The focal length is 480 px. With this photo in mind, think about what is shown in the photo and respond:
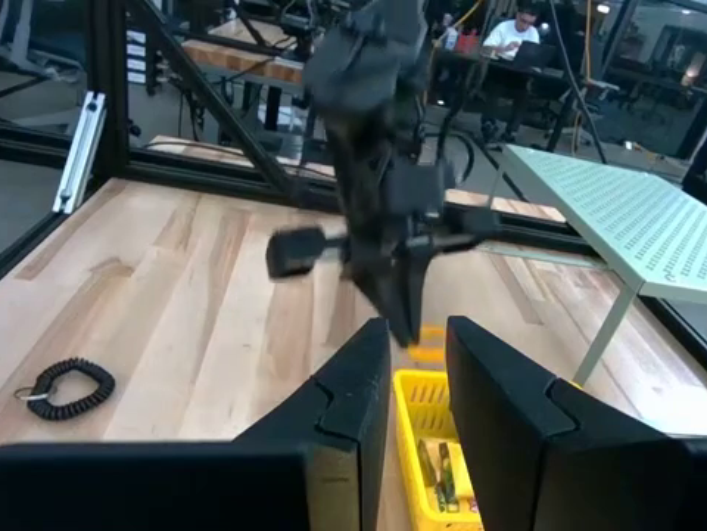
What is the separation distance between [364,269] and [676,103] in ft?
14.322

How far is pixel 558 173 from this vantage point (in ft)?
1.750

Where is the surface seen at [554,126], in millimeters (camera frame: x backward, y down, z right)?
(-3645, -1087, 1570)

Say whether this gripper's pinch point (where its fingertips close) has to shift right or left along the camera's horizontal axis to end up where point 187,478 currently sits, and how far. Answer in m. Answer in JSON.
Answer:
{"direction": "left", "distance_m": 0.029}

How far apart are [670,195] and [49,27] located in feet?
10.077

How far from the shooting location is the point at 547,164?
1.821 ft

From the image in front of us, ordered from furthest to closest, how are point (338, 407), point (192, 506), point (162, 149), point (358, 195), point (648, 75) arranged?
point (648, 75), point (162, 149), point (358, 195), point (338, 407), point (192, 506)

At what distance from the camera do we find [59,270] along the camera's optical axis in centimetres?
45.9

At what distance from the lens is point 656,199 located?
20.59 inches

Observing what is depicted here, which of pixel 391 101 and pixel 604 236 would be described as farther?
pixel 604 236

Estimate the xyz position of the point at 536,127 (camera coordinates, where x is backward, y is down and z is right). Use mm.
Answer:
(-3670, -1080, 1438)

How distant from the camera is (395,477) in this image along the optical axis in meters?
0.335

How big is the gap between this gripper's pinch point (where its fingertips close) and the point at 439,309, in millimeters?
428

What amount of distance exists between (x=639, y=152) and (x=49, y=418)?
4.506 m

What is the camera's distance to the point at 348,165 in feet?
1.176

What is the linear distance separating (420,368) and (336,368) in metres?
0.368

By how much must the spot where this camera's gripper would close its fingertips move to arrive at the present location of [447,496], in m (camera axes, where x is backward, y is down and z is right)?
(-0.187, 0.125, 0.041)

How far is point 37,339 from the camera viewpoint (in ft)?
1.252

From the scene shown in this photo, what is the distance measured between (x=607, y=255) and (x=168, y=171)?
54.8cm

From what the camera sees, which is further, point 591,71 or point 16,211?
point 591,71

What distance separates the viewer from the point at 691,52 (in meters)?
3.506

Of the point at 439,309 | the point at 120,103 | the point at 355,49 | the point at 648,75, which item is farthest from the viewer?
the point at 648,75

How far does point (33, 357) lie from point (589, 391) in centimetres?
47.7

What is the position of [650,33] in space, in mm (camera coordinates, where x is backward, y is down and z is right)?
(-3543, -1796, 2296)

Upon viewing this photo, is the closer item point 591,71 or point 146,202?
point 146,202

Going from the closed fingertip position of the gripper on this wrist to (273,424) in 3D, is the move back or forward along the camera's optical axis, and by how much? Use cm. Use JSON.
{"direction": "back", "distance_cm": 4.5}

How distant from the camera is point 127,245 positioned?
516 mm
